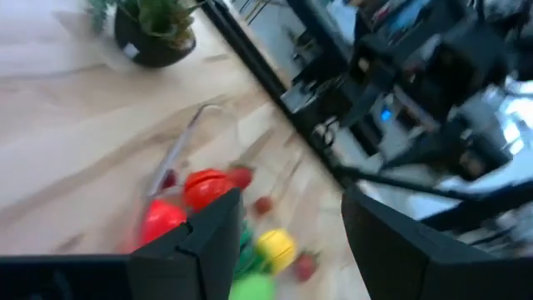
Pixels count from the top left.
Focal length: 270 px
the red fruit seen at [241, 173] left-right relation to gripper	Left.
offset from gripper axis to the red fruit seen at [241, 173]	4.7 cm left / 9.6 cm down.
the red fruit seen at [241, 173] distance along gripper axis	23.8 cm.
